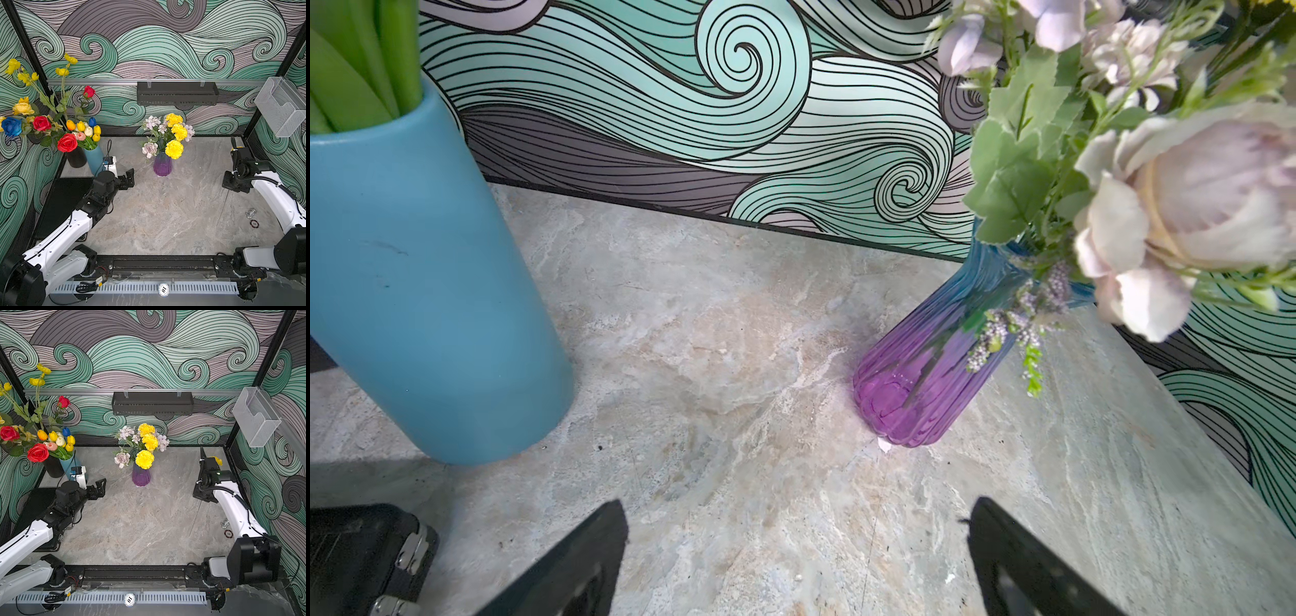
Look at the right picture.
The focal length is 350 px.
Sideways and up-down adjustment to point the claw at the smooth blue vase located at column 417, row 266?
A: left 157 millimeters and down 40 millimeters
B: right 157 millimeters and down 40 millimeters
C: left 157 millimeters and up 40 millimeters
D: right 157 millimeters and up 40 millimeters
Answer: C: left 157 millimeters and up 40 millimeters
By how much should the gripper move forward to bring its tips level with the smooth blue vase located at column 417, row 266?
A: 73 millimeters
B: 44 millimeters
Answer: A: 73 millimeters
